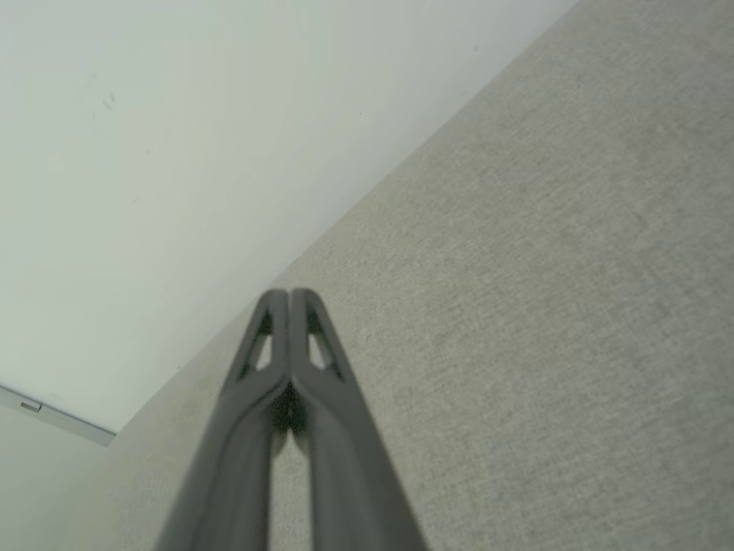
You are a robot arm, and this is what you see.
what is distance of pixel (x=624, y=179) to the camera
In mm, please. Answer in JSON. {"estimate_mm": 254}
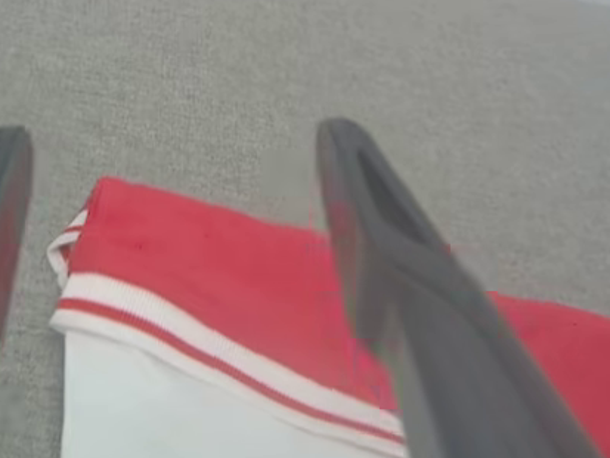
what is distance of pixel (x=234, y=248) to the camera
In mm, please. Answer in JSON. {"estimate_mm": 248}
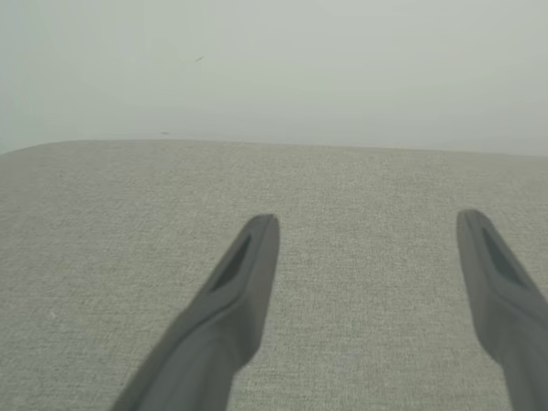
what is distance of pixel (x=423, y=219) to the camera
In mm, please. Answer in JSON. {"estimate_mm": 341}
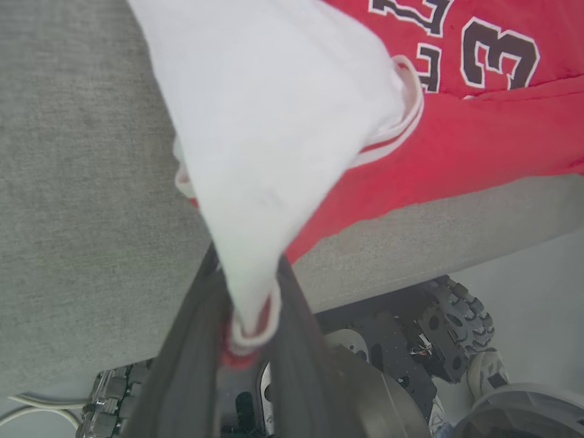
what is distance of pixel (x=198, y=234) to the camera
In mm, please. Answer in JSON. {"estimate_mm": 151}
